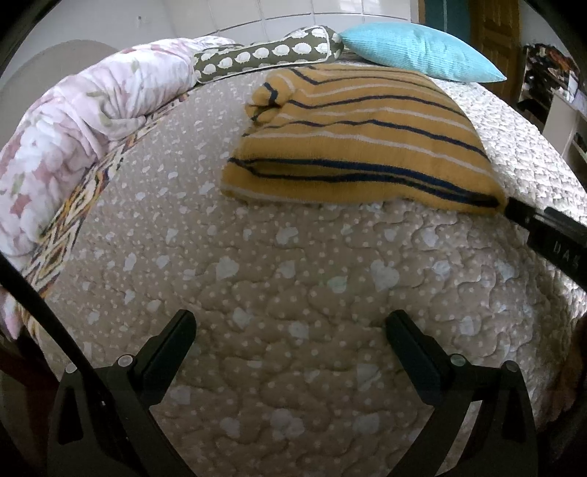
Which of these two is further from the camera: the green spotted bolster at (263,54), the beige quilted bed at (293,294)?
The green spotted bolster lies farther out.
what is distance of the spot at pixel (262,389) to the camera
Roughly 9.5 centimeters.
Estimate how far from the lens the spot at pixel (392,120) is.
Depth: 13.1 centimeters.
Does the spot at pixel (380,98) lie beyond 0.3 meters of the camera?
no
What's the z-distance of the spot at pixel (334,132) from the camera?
Looks like 13.1 centimeters.
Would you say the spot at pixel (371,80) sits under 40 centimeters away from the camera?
yes
